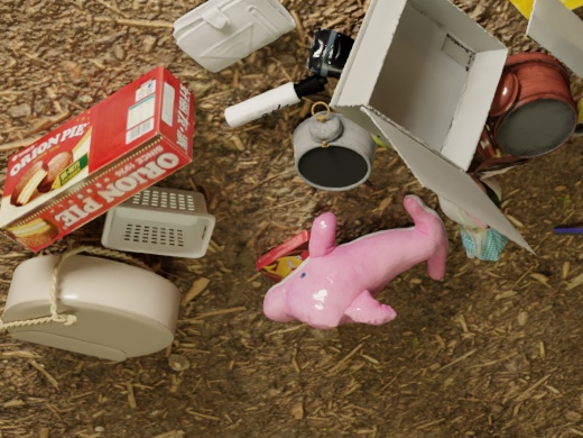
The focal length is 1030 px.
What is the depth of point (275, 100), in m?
1.179
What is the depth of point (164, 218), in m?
1.258
